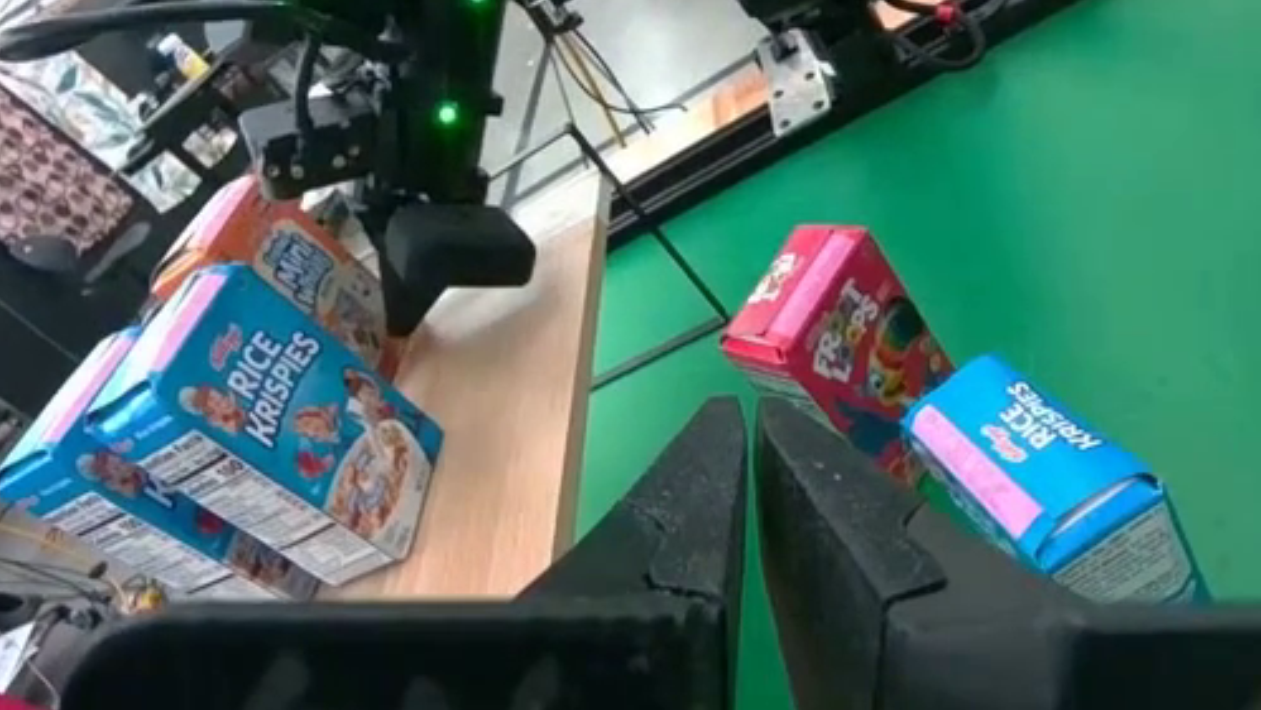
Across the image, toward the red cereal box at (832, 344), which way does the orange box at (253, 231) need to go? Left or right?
Right.

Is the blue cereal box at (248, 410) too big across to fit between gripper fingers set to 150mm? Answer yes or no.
No.

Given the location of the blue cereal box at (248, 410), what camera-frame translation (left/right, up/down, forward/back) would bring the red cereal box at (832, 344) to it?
Left 225mm, down 22mm and back 44mm.

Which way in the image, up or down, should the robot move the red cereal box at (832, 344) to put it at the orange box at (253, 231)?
Up.

